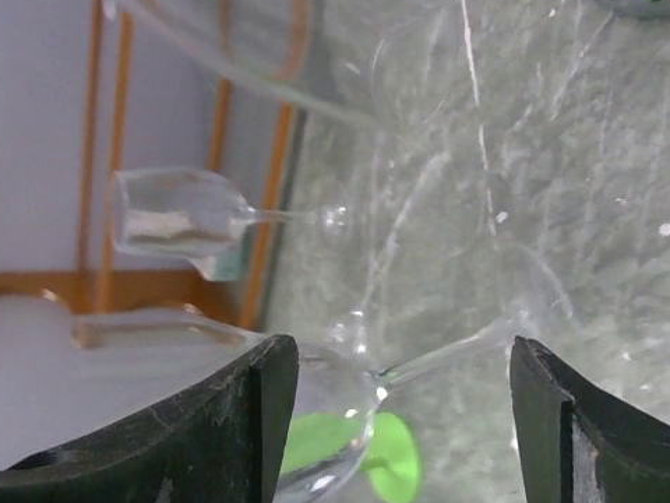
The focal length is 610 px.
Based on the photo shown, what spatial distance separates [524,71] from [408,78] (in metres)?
0.118

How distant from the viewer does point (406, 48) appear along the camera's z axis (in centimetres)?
45.9

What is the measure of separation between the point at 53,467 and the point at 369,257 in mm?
427

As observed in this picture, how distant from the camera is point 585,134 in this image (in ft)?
1.035

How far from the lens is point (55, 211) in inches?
29.55

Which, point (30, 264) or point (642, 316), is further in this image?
point (30, 264)

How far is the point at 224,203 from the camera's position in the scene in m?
0.489

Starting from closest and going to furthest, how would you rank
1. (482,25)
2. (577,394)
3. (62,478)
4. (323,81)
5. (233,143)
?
(62,478) → (577,394) → (482,25) → (323,81) → (233,143)

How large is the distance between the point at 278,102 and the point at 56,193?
0.988 ft

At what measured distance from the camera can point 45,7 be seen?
798 millimetres

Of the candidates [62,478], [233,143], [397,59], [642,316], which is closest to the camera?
[62,478]

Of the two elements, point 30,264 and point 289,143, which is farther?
point 30,264

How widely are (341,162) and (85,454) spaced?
469 millimetres

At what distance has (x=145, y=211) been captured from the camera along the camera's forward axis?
45.1 cm

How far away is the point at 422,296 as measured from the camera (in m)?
0.440

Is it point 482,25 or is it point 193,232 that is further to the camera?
point 193,232

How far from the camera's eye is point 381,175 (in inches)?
19.12

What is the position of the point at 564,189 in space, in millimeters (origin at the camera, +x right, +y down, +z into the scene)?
(129, -35, 328)

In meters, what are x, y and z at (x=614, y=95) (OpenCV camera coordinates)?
(0.146, -0.082, 0.300)

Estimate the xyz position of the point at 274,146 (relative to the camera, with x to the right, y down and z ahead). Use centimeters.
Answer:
(-5.6, -10.2, 61.1)

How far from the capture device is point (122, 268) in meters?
0.738

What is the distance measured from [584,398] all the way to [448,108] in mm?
343

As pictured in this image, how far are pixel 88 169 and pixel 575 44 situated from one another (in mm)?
552
